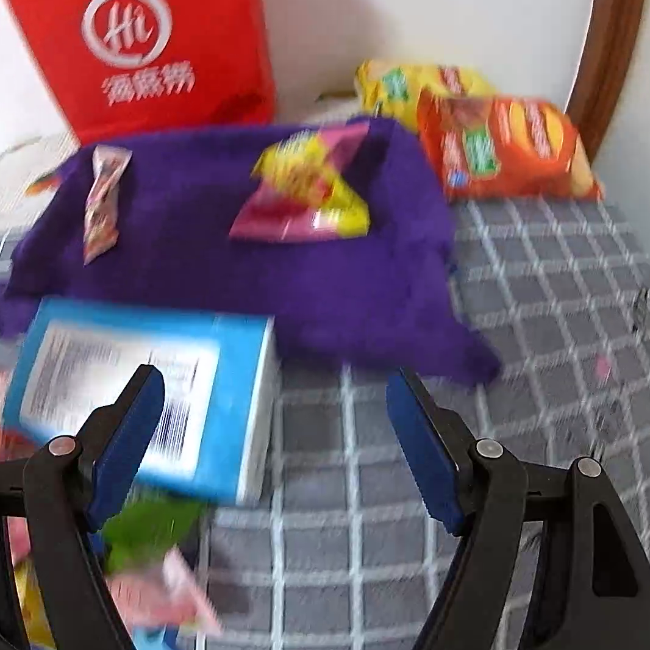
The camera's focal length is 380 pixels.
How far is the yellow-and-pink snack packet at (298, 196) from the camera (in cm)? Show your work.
True size: about 8.1 cm
Edges: (296, 135), (300, 241)
Apparent size = sqrt((300 - 296)^2 + (241 - 135)^2) = 106 px
Depth = focal length * true size / apparent size = 380 * 8.1 / 106 = 29.0 cm
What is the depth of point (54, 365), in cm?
18.5
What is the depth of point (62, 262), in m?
0.301
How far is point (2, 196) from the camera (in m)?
0.397
